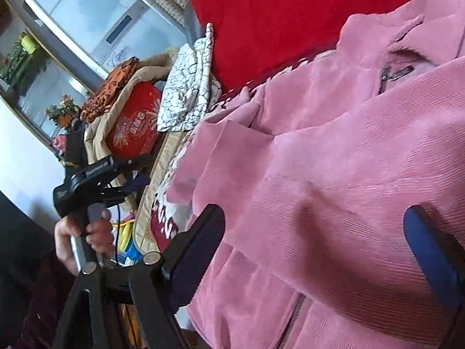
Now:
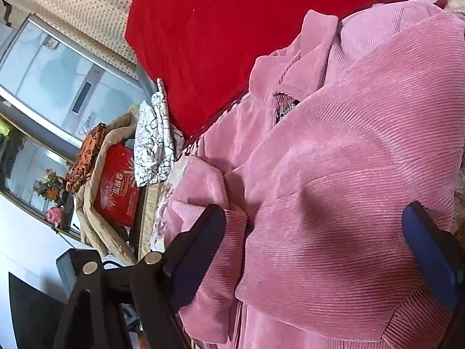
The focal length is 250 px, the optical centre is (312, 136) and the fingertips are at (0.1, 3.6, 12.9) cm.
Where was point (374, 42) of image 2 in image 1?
out of view
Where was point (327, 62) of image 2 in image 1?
[464, 33]
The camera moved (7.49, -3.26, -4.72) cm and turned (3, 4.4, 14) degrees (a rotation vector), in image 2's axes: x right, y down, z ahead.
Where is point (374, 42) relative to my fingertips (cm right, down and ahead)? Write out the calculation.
In image 1: out of view, so can't triangulate
Estimated depth: about 18.8 cm
Right of the camera: about 5.0 cm
Down from the camera: about -7.6 cm
Offset = (right, down, depth) - fingertips = (5.0, -7.6, 18.8) - (0.1, 3.6, 12.9) = (4.9, -11.2, 5.9) cm
Between the fingers? no
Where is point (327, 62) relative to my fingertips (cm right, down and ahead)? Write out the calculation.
In image 1: (464, 33)
Lens distortion: too large to triangulate
Estimated depth: about 22.3 cm
Right of the camera: about 1.4 cm
Down from the camera: about -6.8 cm
Offset = (right, down, depth) - fingertips = (1.4, -6.8, 22.3) - (0.1, 3.6, 12.9) = (1.3, -10.4, 9.4) cm
Between the fingers? no
